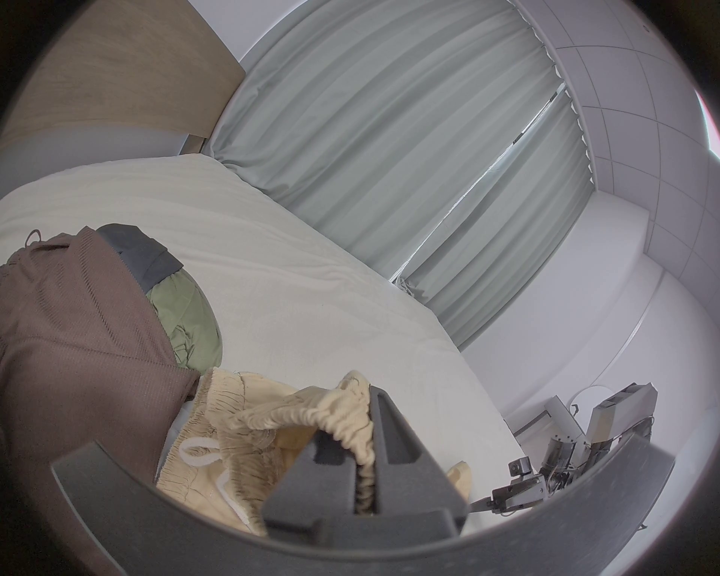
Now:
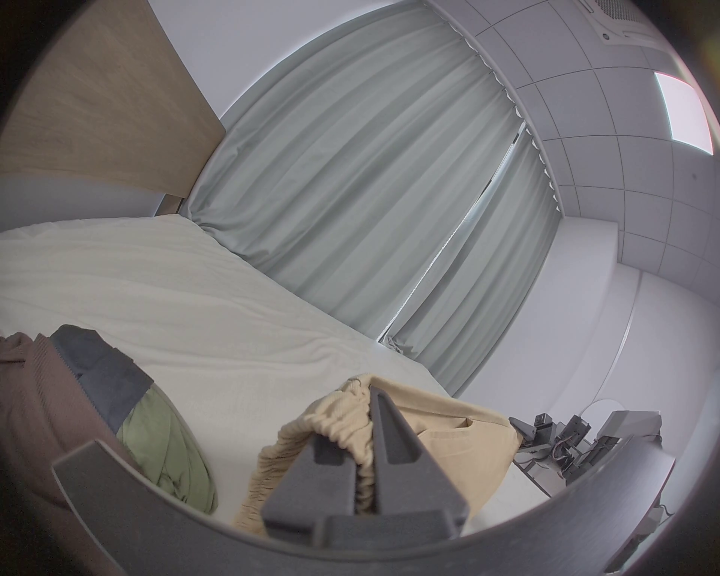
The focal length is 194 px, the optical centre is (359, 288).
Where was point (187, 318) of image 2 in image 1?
[214, 231]
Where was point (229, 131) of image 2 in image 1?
[249, 72]
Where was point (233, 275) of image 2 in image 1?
[255, 205]
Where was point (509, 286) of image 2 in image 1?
[529, 247]
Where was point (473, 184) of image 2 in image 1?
[502, 135]
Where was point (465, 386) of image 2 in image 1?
[472, 338]
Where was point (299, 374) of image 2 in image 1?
[310, 286]
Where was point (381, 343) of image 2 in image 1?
[394, 284]
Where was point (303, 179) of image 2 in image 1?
[324, 116]
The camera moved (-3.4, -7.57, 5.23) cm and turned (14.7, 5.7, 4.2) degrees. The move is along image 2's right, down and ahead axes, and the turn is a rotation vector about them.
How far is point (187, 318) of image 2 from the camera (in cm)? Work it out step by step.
In image 1: (214, 231)
Lens distortion: too large to triangulate
Depth by eye ≈ 32.2 cm
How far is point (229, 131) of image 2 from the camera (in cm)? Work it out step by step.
In image 1: (249, 72)
Lens distortion: too large to triangulate
Depth by eye ≈ 66.5 cm
